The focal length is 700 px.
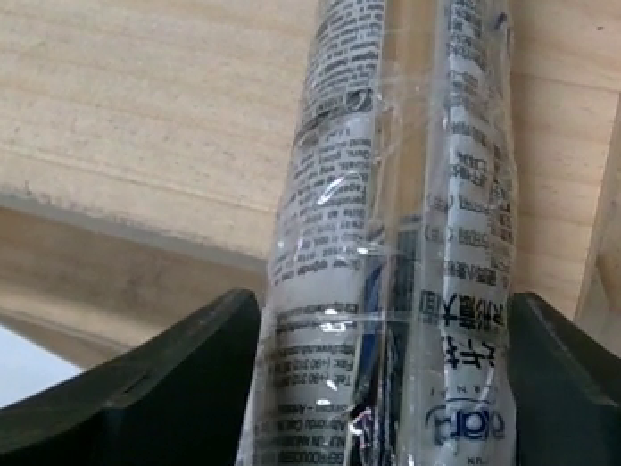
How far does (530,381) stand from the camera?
11.6 centimetres

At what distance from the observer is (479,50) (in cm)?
16.4

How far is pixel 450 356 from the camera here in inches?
5.09

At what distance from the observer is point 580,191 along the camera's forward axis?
181mm

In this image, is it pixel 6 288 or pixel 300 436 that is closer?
pixel 300 436

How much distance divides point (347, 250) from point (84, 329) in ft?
1.108

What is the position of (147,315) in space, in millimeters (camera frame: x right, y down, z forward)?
(-96, 49, 437)

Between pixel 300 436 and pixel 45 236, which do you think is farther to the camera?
pixel 45 236

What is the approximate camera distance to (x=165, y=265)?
1.472 feet

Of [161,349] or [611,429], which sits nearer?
[611,429]

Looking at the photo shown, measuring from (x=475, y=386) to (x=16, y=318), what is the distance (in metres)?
0.404

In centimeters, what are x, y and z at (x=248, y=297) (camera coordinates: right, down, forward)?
(-1.2, 1.3, 14.5)

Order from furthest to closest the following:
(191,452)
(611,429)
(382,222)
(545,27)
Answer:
(545,27), (382,222), (191,452), (611,429)

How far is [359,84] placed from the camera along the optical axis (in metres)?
0.161

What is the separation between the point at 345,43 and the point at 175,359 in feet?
0.310

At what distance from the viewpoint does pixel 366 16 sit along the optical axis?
169mm

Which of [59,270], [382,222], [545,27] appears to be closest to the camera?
[382,222]

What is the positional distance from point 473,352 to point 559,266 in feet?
0.184

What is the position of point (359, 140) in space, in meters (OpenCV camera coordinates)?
(0.011, -0.020, 0.153)

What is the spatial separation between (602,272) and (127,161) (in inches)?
5.62

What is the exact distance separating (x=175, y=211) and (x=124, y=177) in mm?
22

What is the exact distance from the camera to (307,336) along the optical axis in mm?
138

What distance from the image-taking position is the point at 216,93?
223mm
